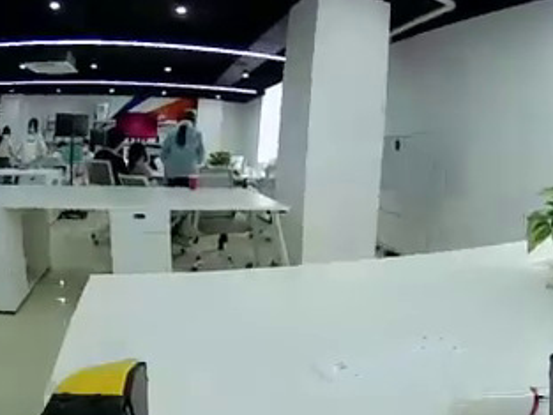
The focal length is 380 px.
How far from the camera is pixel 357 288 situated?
966 millimetres

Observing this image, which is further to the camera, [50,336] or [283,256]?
[283,256]

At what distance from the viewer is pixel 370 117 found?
2865 mm

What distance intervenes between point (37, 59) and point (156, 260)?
15.973 feet

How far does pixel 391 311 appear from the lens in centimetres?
81.0

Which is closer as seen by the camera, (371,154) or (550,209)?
(550,209)

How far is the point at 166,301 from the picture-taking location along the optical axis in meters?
0.84

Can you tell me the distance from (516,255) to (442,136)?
211.3 centimetres

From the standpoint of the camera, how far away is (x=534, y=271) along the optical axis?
3.445 feet

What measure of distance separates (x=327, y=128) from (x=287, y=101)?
1.831ft

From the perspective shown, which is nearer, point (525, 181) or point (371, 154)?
point (525, 181)

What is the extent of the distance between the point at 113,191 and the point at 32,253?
87.1cm

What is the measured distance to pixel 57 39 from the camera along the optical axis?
3961mm

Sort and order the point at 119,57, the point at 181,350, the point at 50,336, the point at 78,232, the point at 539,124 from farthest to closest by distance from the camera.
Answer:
the point at 119,57 → the point at 78,232 → the point at 539,124 → the point at 50,336 → the point at 181,350

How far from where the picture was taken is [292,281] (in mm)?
1016

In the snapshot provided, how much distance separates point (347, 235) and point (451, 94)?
1.61 meters

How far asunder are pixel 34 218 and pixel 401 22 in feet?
12.65

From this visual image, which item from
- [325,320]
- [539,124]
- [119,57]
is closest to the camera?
[325,320]

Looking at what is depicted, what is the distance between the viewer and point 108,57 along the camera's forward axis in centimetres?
520.3

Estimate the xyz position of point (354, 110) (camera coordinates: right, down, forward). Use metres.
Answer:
(0.598, -0.763, 2.816)

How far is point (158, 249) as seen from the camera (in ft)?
7.34

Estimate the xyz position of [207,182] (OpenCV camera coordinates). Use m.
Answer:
(-0.645, -0.224, 3.440)

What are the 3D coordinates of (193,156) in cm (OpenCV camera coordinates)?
(-97.5, -58.0, 424.5)
